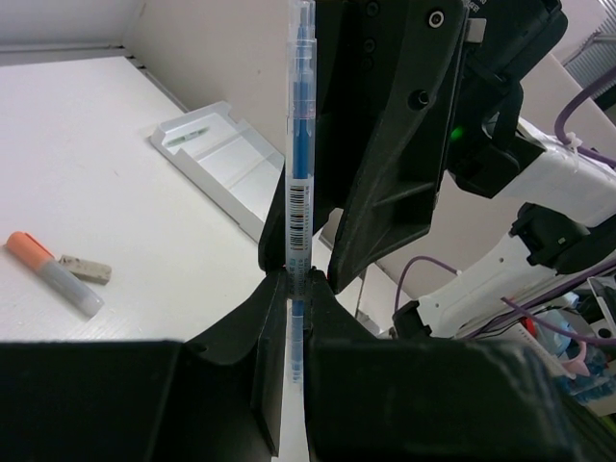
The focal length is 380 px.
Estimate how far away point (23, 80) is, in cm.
54.8
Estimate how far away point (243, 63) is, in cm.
81.3
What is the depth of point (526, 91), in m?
0.707
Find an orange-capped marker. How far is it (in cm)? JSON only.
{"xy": [22, 244], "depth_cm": 39.2}
